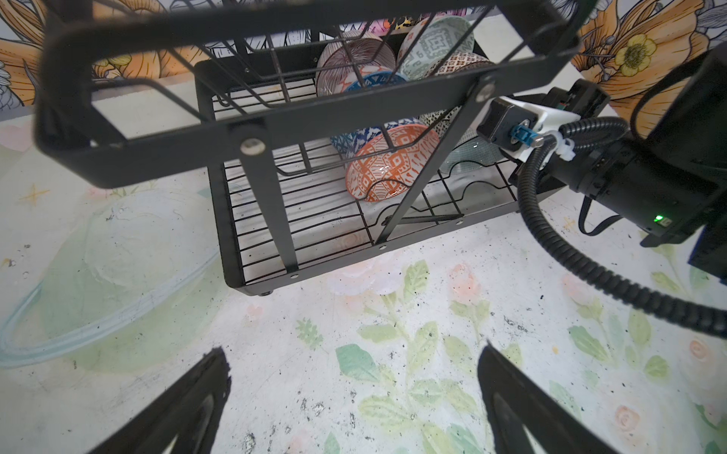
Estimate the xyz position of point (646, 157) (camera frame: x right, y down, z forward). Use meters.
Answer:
(0.232, -0.045, 0.202)

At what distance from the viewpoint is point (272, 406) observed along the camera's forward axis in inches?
10.21

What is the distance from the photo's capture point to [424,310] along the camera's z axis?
0.310 m

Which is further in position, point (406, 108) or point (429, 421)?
point (429, 421)

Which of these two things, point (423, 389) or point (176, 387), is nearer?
point (176, 387)

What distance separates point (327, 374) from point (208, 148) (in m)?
0.261

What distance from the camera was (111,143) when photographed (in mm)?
75

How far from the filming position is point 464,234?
0.354 metres

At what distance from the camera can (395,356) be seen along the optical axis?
289mm

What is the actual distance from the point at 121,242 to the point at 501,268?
1.556 ft

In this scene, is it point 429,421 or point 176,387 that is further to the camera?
point 429,421

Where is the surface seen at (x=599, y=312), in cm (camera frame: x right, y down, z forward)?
(32.3, 11.5, 33.5)

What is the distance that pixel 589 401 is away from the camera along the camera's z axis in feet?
0.965

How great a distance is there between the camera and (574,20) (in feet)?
0.317

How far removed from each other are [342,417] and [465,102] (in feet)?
0.950

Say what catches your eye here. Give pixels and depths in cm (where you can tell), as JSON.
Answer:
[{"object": "orange-diamond bowl", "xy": [389, 165], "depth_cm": 35.0}, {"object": "see-through-looking pale teal bowl", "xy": [468, 153]}]

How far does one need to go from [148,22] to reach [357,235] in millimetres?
285

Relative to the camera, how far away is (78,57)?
6.2cm
